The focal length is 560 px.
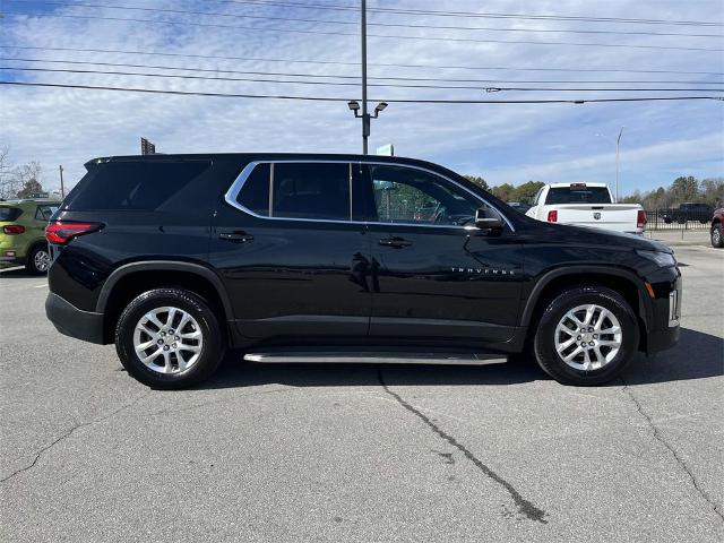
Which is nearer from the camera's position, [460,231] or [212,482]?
[212,482]

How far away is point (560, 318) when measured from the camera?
14.9 feet

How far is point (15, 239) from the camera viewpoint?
1212 centimetres

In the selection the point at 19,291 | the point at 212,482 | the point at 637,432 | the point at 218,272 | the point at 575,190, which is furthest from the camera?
the point at 575,190

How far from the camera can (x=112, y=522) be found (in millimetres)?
2691

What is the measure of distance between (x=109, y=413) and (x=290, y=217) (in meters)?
2.00

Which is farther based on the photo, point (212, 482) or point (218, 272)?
point (218, 272)

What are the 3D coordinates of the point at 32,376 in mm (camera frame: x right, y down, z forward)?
(-2942, 933, 4965)

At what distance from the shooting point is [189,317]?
4523mm

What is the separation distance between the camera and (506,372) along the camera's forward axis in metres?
5.04

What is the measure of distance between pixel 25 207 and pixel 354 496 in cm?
1209

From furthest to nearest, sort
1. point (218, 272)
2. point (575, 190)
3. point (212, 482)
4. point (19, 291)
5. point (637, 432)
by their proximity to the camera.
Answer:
1. point (575, 190)
2. point (19, 291)
3. point (218, 272)
4. point (637, 432)
5. point (212, 482)

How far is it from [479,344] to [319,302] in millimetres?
1359

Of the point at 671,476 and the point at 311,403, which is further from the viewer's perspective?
the point at 311,403

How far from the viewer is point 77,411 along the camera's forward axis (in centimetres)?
412

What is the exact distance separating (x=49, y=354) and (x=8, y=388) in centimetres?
108

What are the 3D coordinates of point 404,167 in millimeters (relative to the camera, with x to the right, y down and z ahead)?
(357, -870, 4680)

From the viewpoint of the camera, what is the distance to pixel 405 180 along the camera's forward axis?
4.68 meters

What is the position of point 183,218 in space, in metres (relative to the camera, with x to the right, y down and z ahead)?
(-1.45, -0.43, 4.52)

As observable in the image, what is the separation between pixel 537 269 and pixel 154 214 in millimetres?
3153

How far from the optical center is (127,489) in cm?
300

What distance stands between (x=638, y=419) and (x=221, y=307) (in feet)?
10.8

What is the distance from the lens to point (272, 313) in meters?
4.52
